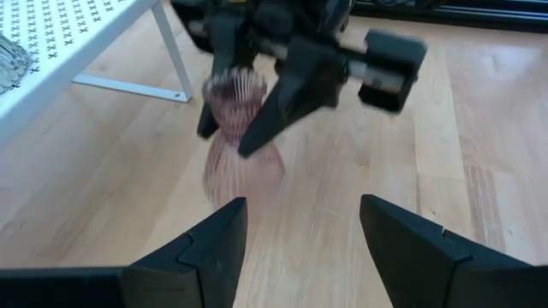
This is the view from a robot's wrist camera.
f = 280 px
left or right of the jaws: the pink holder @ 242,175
Left.
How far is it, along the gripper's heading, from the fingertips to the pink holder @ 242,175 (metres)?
0.067 metres.
